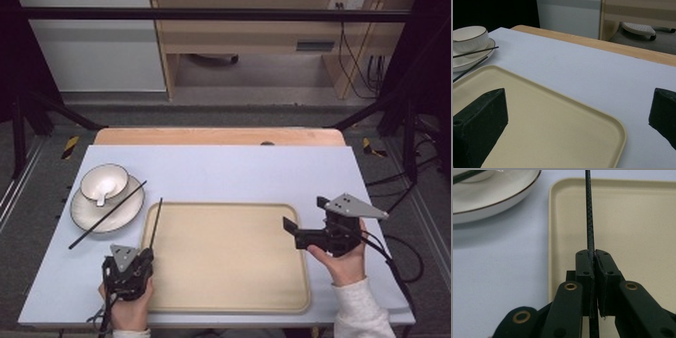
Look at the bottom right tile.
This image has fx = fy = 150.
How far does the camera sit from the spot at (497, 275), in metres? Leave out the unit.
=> 0.128
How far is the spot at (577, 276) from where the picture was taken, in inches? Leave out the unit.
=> 2.9
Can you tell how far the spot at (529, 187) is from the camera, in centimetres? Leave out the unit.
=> 15.4
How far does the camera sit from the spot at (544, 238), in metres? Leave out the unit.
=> 0.154
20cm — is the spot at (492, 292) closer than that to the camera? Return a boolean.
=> true
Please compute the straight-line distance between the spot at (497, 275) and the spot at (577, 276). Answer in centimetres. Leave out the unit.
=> 8.1
